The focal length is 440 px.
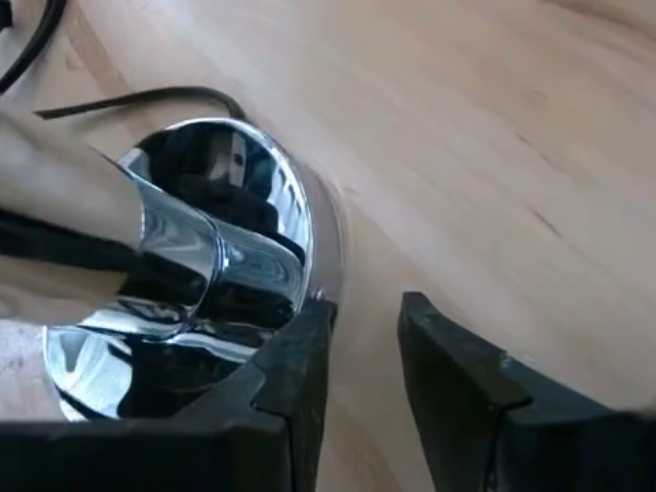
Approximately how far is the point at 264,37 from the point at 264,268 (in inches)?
3.48

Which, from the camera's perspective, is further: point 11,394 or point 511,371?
point 11,394

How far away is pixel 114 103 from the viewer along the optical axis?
7.32 inches

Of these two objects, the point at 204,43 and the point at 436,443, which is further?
the point at 204,43

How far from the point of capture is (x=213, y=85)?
0.532ft

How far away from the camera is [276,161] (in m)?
0.13

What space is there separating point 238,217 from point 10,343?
0.12 meters

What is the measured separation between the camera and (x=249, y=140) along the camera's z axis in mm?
133

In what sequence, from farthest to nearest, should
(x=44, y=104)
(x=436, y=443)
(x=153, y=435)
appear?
1. (x=44, y=104)
2. (x=436, y=443)
3. (x=153, y=435)

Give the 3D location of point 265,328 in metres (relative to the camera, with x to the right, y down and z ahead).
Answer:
(-0.017, 0.022, 0.118)

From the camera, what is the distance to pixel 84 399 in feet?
0.43

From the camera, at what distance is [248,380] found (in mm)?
65

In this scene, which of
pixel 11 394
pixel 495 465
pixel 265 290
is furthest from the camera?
pixel 11 394

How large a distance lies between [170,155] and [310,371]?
0.10 meters

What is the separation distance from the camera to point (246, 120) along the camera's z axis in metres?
0.15

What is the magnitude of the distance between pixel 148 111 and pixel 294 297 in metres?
0.11

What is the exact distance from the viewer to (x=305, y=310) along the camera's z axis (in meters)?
0.10

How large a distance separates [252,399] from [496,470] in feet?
0.12

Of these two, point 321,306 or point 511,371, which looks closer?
point 511,371

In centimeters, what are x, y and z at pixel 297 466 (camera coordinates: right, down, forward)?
(-0.4, 3.0, 6.0)

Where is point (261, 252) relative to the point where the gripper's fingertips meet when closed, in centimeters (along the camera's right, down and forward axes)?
(-2.8, -1.7, 1.1)

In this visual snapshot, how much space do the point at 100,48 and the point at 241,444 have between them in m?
0.22

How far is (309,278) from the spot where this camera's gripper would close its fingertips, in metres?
0.02

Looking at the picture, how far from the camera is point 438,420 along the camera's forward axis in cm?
8.2

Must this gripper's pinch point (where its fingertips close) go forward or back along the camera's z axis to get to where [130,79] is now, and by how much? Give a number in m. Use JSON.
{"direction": "forward", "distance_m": 0.077}

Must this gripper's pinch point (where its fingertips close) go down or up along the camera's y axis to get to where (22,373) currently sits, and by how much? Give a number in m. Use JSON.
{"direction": "down", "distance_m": 0.031}

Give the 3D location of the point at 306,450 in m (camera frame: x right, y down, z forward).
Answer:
(-0.003, 0.031, 0.068)
